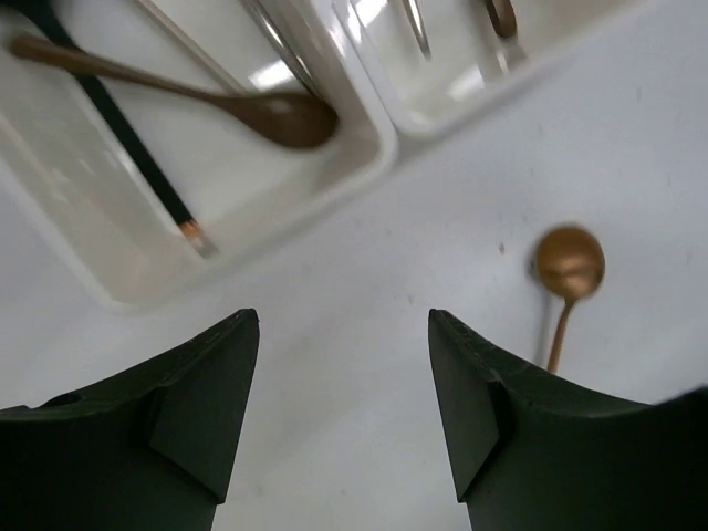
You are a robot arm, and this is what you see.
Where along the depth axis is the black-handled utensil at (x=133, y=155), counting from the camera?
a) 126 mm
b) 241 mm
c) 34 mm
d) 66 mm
b

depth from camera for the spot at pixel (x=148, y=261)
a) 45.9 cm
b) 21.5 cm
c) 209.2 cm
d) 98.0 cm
b

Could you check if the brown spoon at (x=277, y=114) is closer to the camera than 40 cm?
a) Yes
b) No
a

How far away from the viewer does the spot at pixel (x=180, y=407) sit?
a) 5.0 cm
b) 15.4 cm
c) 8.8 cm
c

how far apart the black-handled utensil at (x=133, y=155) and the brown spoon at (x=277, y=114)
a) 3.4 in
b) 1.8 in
a

